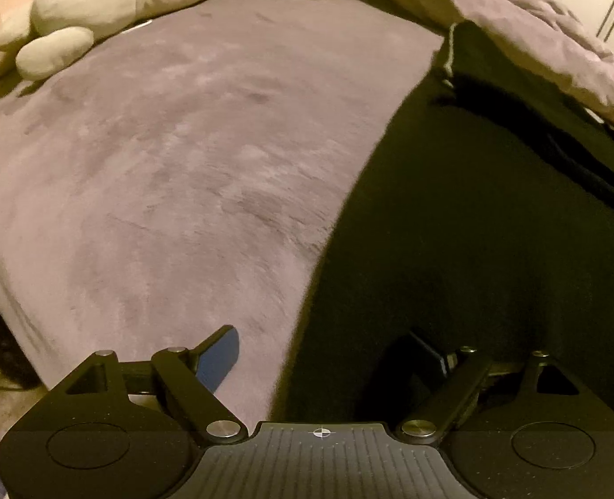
Which object lies further away from the lens, the spot at 327,86 or the spot at 248,114?
Options: the spot at 327,86 | the spot at 248,114
the spot at 327,86
Based on this photo, what's the distance between the spot at 429,112 and the spot at 248,114?
Options: 14.5cm | 24.5cm
14.5cm
Please estimate how far the spot at 528,210 lies from the spot at 327,86.
Options: 20.0cm | 40.9cm | 9.8cm
20.0cm
I want to know how far the spot at 395,328 is from the spot at 296,340.
Options: 28.8cm | 4.8cm | 15.8cm | 8.7cm
4.8cm
Depth to the spot at 296,340, please.
Options: 5.2cm | 9.0cm | 15.7cm
15.7cm
Okay, the spot at 528,210 versus the spot at 429,112: which one's closer to the camera?
Options: the spot at 429,112 | the spot at 528,210
the spot at 528,210
